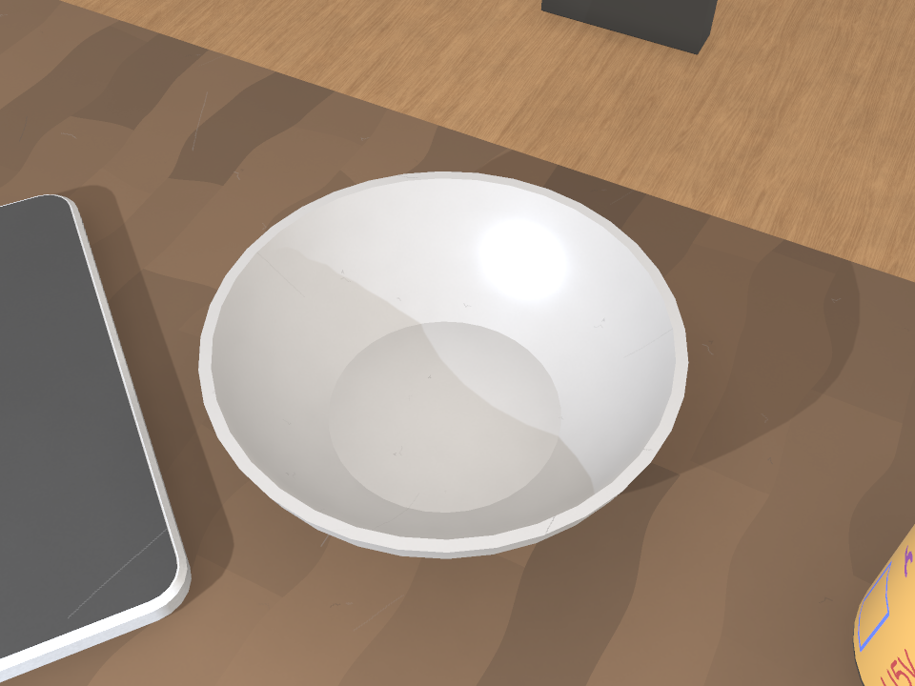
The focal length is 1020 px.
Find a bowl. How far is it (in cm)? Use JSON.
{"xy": [443, 363], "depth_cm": 28.5}
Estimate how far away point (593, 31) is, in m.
1.87
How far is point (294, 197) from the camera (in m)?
0.33
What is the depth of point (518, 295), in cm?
29.2
